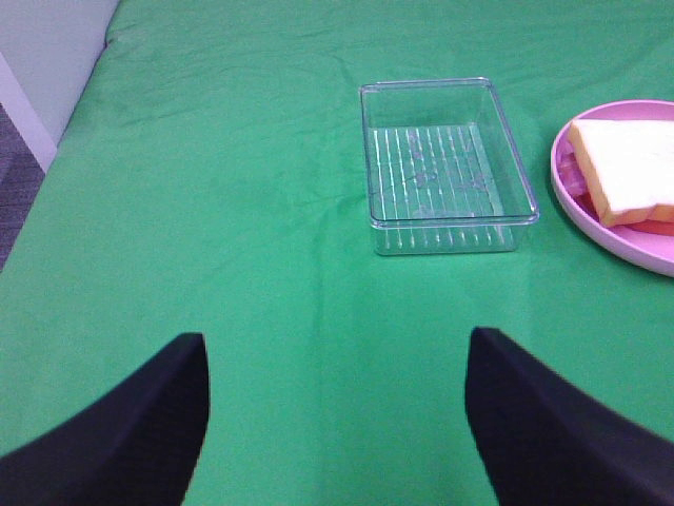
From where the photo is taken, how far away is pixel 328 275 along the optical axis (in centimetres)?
43.1

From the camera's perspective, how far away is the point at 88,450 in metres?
0.072

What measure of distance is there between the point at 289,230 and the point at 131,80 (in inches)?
12.32

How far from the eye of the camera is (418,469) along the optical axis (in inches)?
13.07

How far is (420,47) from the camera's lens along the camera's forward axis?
654mm

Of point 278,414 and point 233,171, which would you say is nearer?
point 278,414

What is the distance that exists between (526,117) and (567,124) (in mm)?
63

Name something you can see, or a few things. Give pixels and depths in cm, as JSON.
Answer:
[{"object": "sandwiches", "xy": [632, 163], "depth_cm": 43.6}]

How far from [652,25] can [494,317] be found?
51.4cm

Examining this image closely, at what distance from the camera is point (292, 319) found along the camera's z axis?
15.93 inches

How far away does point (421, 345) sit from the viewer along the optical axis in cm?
38.8

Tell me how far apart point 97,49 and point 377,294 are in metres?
0.500

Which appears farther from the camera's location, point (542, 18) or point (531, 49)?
point (542, 18)

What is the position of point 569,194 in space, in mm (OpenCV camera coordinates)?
(205, -31, 459)

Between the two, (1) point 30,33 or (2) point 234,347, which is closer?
(2) point 234,347

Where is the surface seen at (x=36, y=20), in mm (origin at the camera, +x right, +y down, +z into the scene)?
(-308, -216, 540)

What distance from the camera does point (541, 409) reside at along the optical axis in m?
0.084

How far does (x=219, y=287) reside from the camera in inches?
16.82
